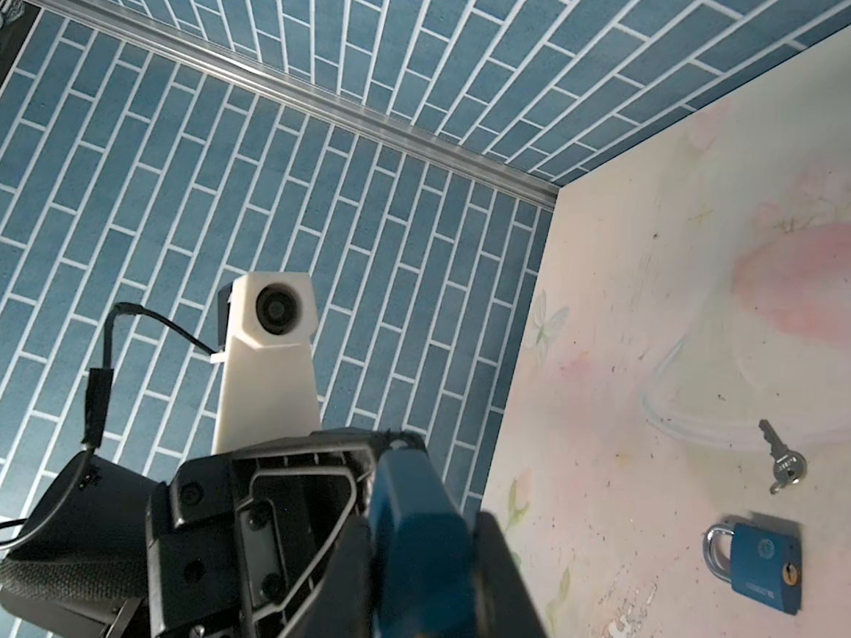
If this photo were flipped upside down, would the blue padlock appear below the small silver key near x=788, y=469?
no

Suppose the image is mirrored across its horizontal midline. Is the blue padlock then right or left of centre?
right

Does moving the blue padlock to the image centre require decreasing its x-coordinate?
yes

